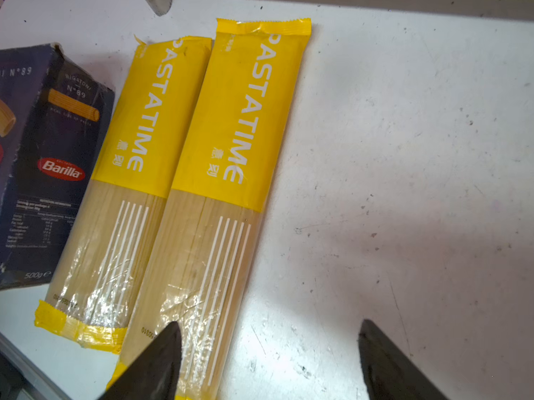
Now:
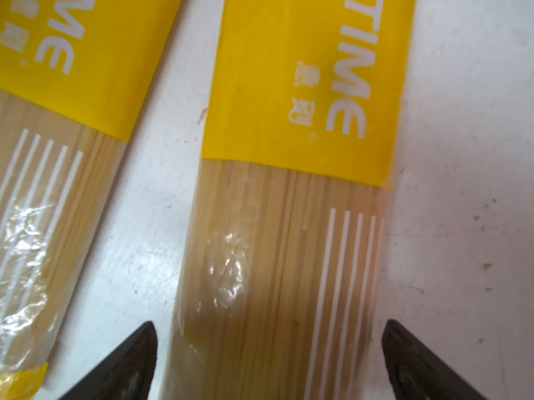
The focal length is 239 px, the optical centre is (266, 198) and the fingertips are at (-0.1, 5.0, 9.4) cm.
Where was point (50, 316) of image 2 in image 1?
[135, 296]
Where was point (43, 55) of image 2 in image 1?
[130, 165]
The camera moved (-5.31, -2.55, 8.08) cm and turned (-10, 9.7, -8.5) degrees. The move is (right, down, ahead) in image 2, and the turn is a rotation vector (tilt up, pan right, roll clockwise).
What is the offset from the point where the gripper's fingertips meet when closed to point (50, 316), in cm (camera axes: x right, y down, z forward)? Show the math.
Match in image 1: (135, 296)
Lens distortion: small
Corrected for the turn = (135, 296) rotated by (10, -9.7, 8.5) degrees = (74, 234)
Parallax in y = 234 − 316 = -82 px
Pixels from centre = 234 − 198 = 36 px
Depth = (focal length × move down − pixels from centre × move ahead) / parallax = (239 × (-2.55) − 36 × 8.08) / (-82) = (-609.45 − 290.88) / (-82) = -900.33 / (-82) = 11.0 cm
Right of the camera ≈ -9.9 cm
Down from the camera ≈ 5.1 cm
From the fingertips = (right, down, depth) − fingertips = (-9.9, 5.1, 11.0) − (-0.1, 5.0, 9.4) = (-9.8, 0.1, 1.6) cm
If I closed now, would that point be between the fingertips? no
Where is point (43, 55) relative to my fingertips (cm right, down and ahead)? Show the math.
Match in image 1: (130, 165)
Lens distortion: small, but non-square pixels can throw off triangulation
Estimated depth ≈ 9.9 cm
Right of the camera ≈ -9.2 cm
Down from the camera ≈ -5.6 cm
From the fingertips = (right, down, depth) − fingertips = (-9.2, -5.6, 9.9) − (-0.1, 5.0, 9.4) = (-9.1, -10.6, 0.5) cm
If I closed now, would that point be between the fingertips? no
